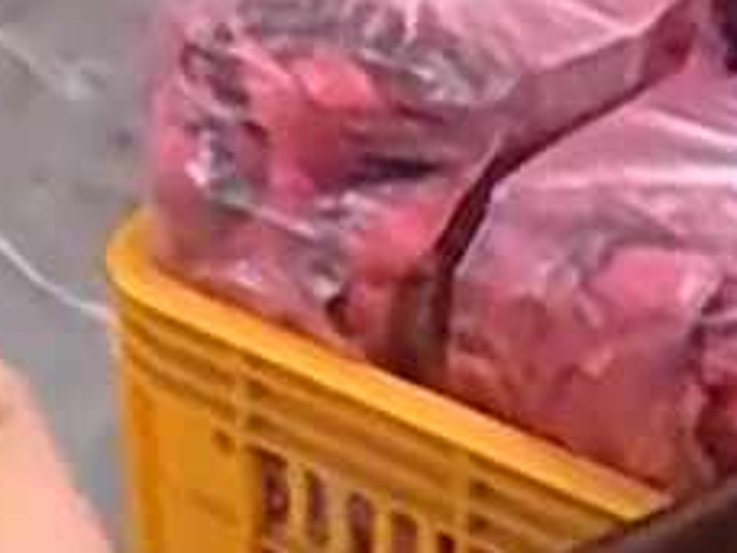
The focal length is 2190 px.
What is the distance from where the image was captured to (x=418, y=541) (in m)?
0.835

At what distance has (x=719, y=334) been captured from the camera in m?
0.683

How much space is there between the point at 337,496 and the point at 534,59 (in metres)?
0.190

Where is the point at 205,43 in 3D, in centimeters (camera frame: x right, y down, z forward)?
(-5.9, -8.4, 79.1)

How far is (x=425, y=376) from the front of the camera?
2.576ft

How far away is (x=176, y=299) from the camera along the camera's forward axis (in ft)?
2.737

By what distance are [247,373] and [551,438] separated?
129 mm

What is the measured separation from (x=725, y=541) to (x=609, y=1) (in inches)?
8.37

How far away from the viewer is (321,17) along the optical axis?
78.2 centimetres

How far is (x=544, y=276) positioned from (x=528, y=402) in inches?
2.16

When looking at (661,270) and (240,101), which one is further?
(240,101)

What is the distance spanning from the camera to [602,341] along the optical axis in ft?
2.350

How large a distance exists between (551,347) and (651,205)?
0.190ft

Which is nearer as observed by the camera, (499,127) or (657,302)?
(657,302)

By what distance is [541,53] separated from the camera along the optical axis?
782 mm

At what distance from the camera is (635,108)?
0.822 metres

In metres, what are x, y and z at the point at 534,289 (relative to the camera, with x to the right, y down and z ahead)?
(0.054, 0.004, 0.726)

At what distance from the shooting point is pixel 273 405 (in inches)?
32.16

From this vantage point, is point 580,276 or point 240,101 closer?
point 580,276

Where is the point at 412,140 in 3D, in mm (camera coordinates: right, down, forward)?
(15, -48, 780)

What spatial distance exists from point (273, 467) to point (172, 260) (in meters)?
0.094
